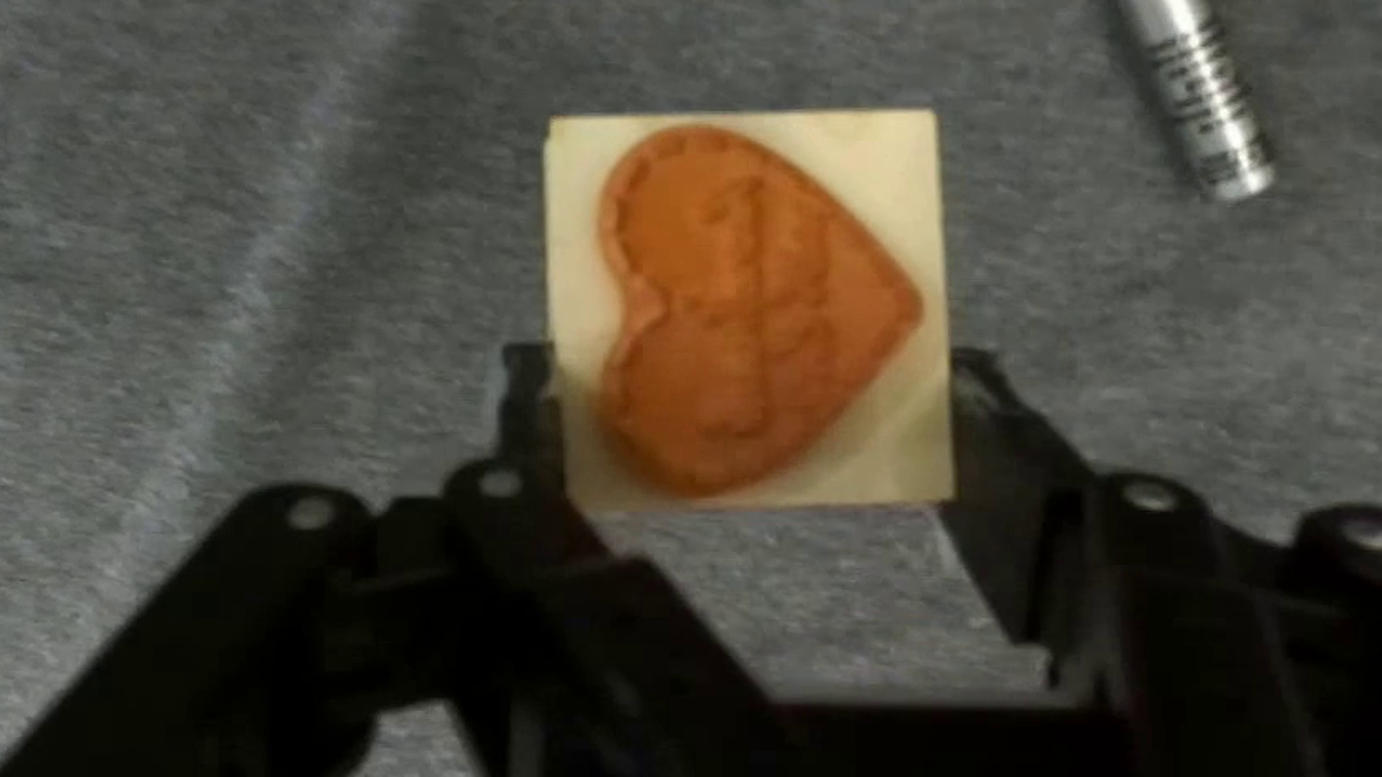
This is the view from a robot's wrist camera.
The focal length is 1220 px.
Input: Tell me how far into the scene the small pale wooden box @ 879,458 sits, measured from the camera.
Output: 6.0 inches.
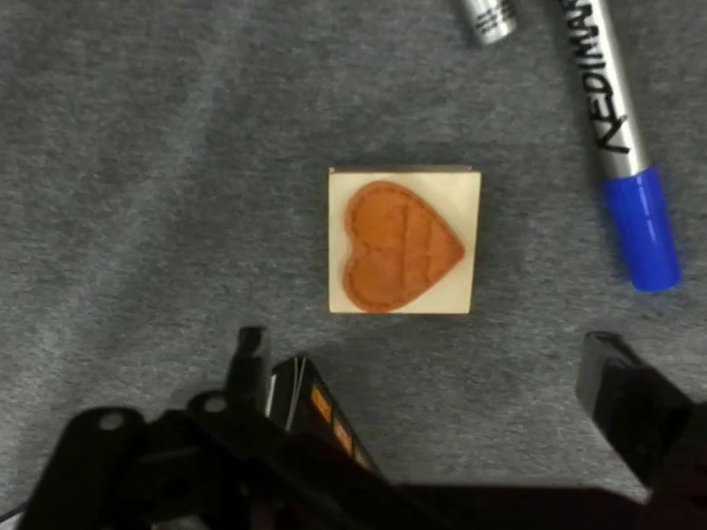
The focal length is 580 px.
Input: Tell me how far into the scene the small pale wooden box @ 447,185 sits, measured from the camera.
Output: 7.9 inches.
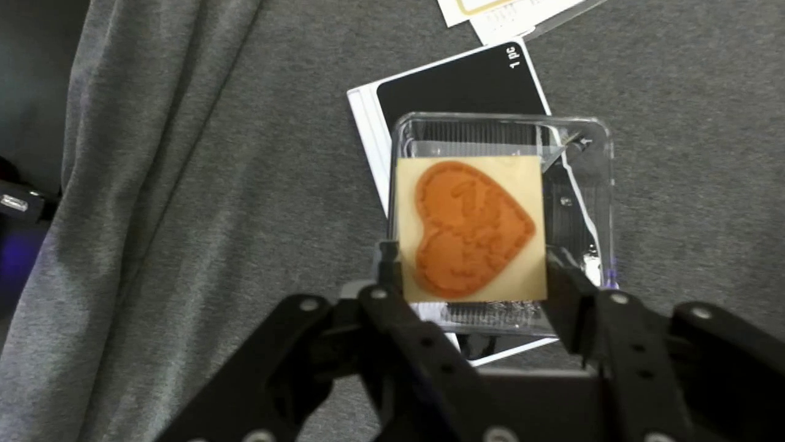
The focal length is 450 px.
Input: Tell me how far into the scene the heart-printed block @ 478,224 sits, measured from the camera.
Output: 6.3 inches.
